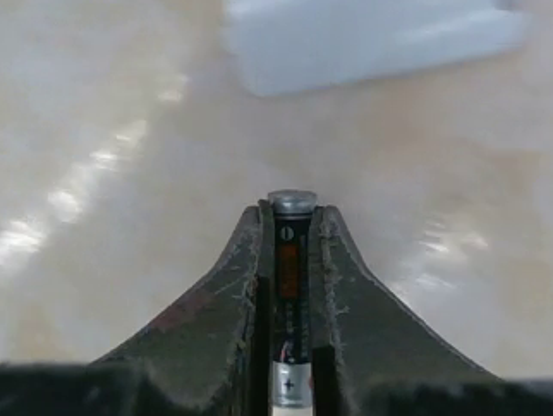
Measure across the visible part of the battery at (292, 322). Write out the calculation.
Actual size ≈ 4.0 cm
Opposite edges: (292, 191), (292, 406)
Apparent size = 406 − 191 = 215 px
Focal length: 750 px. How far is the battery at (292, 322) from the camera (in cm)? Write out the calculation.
Depth = focal length × actual size ÷ apparent size = 750 × 4.0 ÷ 215 = 14.0 cm
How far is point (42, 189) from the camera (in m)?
0.16
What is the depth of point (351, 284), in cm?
10.2
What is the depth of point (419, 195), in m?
0.17
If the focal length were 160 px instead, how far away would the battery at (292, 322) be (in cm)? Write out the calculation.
Depth = focal length × actual size ÷ apparent size = 160 × 4.0 ÷ 215 = 3.0 cm
